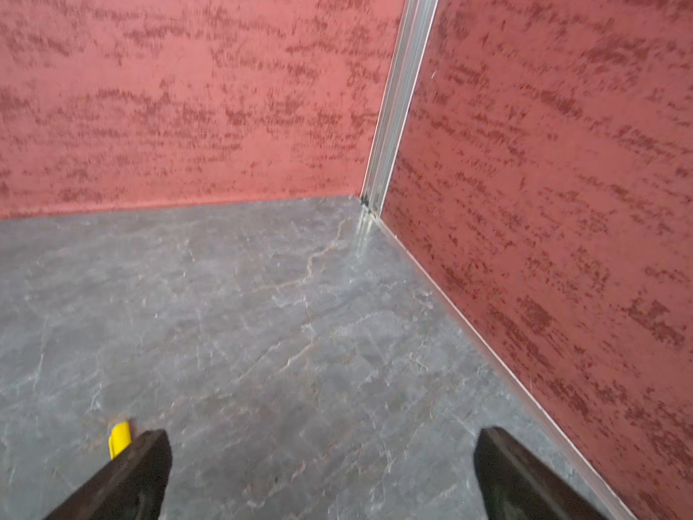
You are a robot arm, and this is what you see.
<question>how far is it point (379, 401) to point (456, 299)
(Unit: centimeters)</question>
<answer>24 centimeters.</answer>
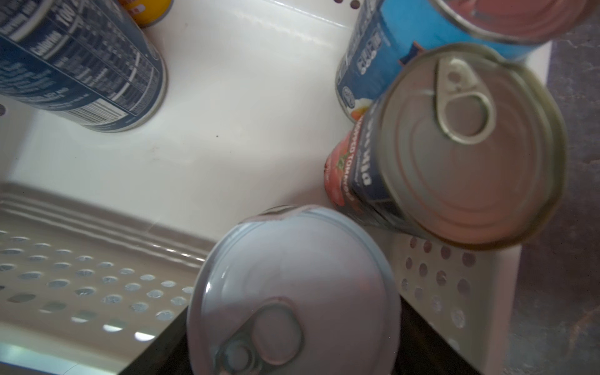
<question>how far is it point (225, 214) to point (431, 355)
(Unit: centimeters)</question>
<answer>15 centimeters.</answer>
